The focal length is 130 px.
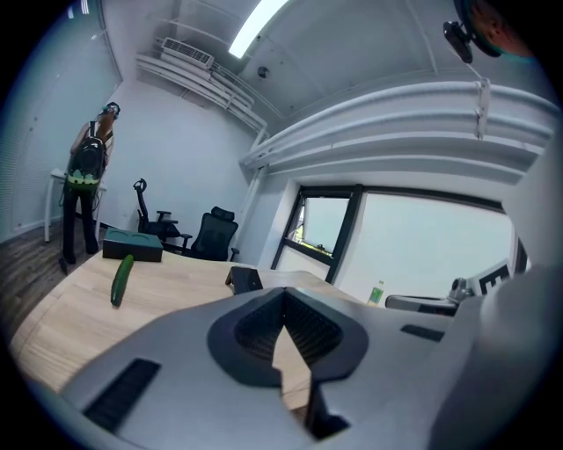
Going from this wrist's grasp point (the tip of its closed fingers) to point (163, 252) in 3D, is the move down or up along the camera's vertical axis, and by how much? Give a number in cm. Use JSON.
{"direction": "down", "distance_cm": 8.8}

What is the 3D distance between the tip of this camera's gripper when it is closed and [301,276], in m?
0.944

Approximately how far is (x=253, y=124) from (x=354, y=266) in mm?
2664

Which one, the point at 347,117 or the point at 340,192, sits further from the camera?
the point at 340,192

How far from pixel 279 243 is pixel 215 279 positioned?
1390 mm

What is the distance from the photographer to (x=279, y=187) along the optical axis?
6.330ft

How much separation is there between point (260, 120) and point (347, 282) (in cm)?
269.7

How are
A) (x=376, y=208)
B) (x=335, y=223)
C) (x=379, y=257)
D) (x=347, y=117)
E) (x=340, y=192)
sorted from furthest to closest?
1. (x=335, y=223)
2. (x=340, y=192)
3. (x=376, y=208)
4. (x=379, y=257)
5. (x=347, y=117)

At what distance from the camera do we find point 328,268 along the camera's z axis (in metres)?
1.327

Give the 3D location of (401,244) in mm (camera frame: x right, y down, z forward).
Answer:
(1019, 184, 909)

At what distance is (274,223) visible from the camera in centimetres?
176.9

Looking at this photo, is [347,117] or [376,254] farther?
[376,254]

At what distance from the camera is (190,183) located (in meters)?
1.884

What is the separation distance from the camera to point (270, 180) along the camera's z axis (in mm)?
2211

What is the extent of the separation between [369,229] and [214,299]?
4.390 feet

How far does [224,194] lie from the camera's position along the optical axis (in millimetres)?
2273

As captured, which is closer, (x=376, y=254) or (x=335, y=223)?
(x=376, y=254)

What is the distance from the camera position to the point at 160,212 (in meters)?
1.628

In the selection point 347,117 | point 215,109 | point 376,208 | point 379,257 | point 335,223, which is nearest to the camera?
point 347,117

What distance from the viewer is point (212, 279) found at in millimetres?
499

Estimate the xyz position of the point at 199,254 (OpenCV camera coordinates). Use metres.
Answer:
(-1.006, 0.378, 1.437)

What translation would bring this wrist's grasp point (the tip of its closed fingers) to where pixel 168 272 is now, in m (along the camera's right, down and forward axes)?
(-0.433, 0.132, 0.280)

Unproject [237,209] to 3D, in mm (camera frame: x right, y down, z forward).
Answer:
(-867, -262, 2459)

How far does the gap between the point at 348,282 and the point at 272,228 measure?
1116 mm

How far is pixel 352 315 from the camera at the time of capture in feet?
0.208

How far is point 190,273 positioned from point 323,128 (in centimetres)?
145.0

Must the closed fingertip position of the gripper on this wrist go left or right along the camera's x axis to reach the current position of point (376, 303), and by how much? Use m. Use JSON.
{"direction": "right", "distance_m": 0.564}
